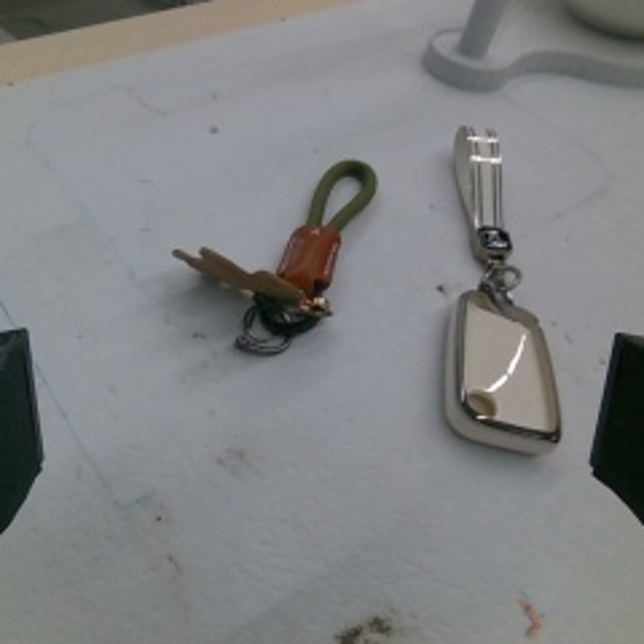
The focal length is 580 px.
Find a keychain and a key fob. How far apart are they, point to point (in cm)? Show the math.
Keychain: at (291, 307), depth ~ 23.7 cm
Key fob: at (505, 411), depth ~ 21.1 cm
Gap across the image ~ 8.6 cm
Depth gap = 23.7 - 21.1 = 2.6 cm
Distance = sqrt(gap across the image**2 + depth gap**2) = sqrt(8.6**2 + 2.6**2) = 9.0 cm
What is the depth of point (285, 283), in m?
0.23
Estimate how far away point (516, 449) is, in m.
0.21
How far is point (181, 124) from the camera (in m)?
0.33
